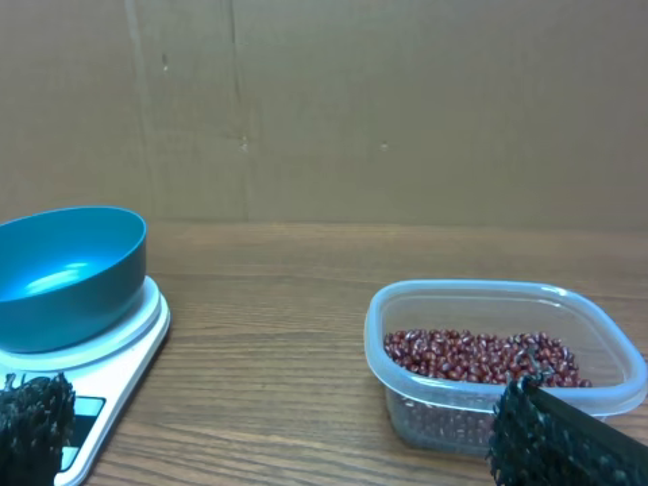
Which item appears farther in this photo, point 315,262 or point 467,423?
point 315,262

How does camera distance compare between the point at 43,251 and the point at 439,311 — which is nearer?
the point at 439,311

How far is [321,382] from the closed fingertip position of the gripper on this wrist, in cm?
26.6

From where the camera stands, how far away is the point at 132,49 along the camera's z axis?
1.830ft

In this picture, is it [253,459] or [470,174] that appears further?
[470,174]

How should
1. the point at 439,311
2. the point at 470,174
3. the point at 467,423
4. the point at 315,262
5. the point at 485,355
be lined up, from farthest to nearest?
1. the point at 470,174
2. the point at 315,262
3. the point at 439,311
4. the point at 485,355
5. the point at 467,423

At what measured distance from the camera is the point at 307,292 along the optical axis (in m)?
0.468

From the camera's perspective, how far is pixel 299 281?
48.9 cm

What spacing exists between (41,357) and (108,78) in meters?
0.415

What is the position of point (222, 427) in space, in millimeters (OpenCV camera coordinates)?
(-73, 132, 309)

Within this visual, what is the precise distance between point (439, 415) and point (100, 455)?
8.87 inches

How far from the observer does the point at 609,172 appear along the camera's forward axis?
0.566 meters

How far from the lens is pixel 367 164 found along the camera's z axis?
1.942 ft

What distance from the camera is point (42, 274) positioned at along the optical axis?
0.407m

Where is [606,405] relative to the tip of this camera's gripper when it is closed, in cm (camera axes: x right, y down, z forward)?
(15.6, 5.1, 14.8)

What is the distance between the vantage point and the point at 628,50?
51.0cm

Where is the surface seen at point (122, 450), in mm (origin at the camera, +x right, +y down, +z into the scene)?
(-139, 143, 290)

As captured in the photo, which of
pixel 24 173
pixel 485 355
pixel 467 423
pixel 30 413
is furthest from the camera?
pixel 24 173

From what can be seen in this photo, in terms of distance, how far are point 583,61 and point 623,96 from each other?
0.063 m

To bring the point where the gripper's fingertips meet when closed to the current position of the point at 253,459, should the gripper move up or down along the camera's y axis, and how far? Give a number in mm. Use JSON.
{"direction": "down", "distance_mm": 109}

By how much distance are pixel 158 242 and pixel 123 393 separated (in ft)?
1.005

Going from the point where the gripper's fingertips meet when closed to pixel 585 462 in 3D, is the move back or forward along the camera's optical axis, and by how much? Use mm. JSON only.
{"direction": "back", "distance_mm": 20}

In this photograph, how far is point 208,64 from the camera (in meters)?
0.557

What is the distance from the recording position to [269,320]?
424 mm

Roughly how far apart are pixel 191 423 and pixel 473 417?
0.192m

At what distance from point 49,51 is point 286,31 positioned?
0.332m

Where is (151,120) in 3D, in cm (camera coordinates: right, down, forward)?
(-24.2, -17.2, 59.6)
